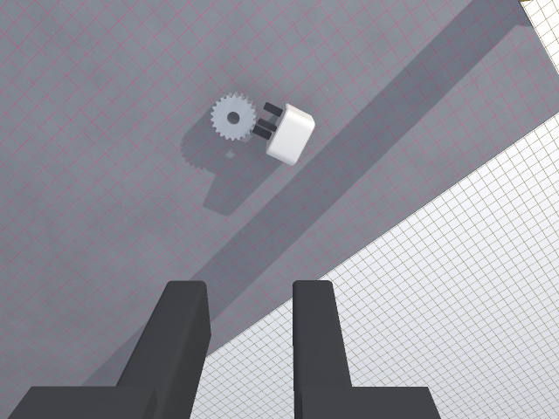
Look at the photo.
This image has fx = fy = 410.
**Question:** How far ahead of the fingertips, along the gripper's axis, is the gear, in m? Just the number.
**Answer:** 0.252

**Question:** Seen from my wrist camera, is the gear above or below my line, and how far, in m?
**Answer:** 0.003 up

**Question:** What's the approach distance from the fingertips to the charger, in m? Just the number.
**Answer:** 0.231

**Question:** How far off is the spot at (319,149) from the hand's fingertips, in m? Just the number.
**Answer:** 0.280

**Question:** Find the left/right offset of the gear relative to the tips of the gripper. In m, please.
**Answer:** 0.038 to the left

**Question:** Forward distance along the gripper's axis, fingertips to the spot at (75,138), in m? Just the number.
**Answer:** 0.270

